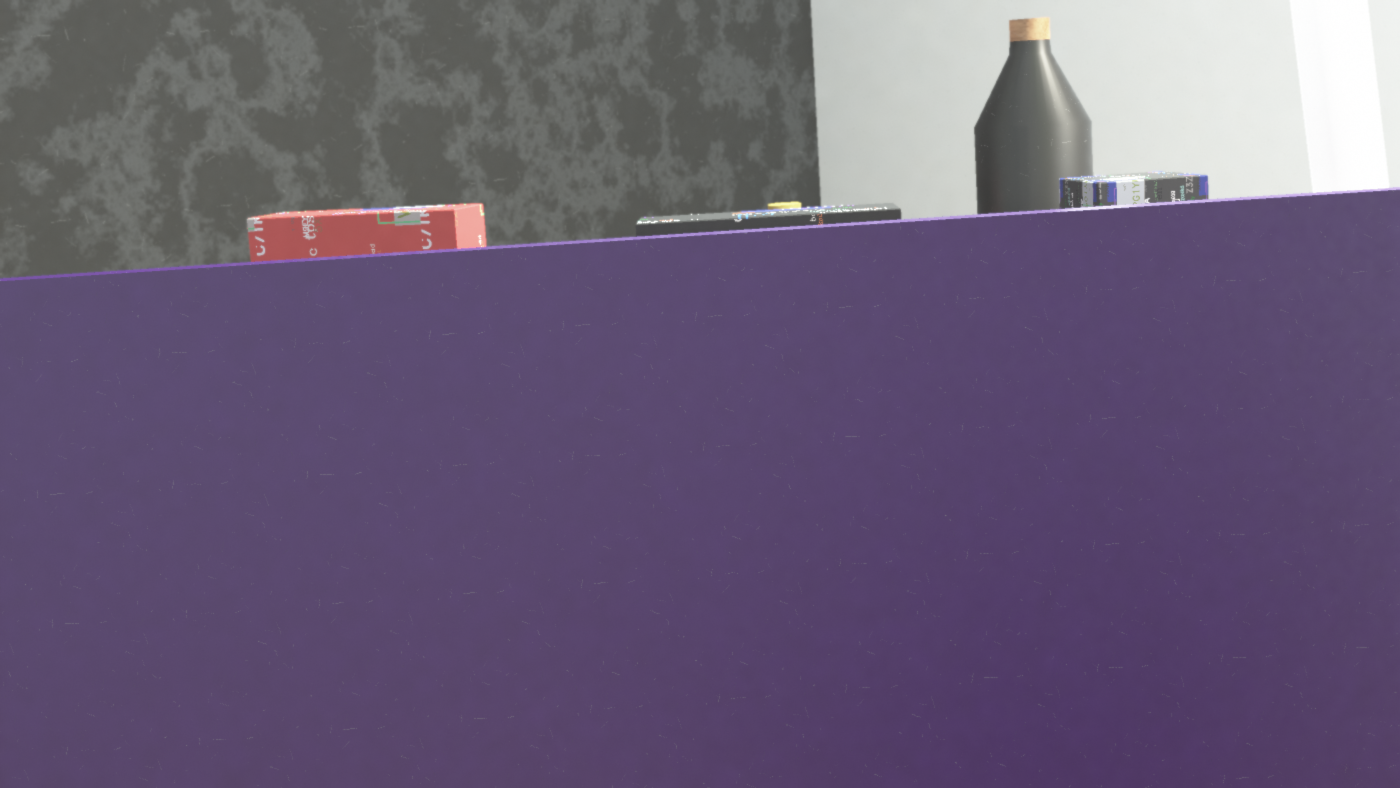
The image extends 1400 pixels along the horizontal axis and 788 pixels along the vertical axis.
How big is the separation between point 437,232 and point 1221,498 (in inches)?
23.50

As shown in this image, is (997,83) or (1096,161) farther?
(1096,161)

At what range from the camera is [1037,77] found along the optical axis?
144.7 cm

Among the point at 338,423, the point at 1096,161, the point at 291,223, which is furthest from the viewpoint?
the point at 1096,161

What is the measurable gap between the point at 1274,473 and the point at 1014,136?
42.9cm

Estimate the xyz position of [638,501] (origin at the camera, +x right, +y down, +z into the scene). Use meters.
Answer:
(-0.034, 0.059, 1.069)

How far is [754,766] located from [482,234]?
1.691ft

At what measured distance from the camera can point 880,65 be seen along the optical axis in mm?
5291

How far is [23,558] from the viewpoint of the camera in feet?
3.442

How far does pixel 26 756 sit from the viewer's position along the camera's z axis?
106.5 centimetres

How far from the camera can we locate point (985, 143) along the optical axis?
146.0 centimetres

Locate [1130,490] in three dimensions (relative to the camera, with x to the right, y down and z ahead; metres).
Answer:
(0.240, 0.054, 1.088)

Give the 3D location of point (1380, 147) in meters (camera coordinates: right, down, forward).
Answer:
(0.566, -0.205, 1.626)

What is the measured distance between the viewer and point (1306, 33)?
1625 millimetres

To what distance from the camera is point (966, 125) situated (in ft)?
16.739

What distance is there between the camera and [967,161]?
201.48 inches

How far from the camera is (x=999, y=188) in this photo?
1455mm

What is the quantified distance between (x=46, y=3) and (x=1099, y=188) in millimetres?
3240

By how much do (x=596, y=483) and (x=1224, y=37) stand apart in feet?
12.352

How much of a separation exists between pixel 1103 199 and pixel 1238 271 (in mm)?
166

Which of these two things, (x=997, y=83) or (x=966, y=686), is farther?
(x=997, y=83)

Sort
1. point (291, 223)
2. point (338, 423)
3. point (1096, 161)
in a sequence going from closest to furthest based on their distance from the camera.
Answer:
point (338, 423), point (291, 223), point (1096, 161)
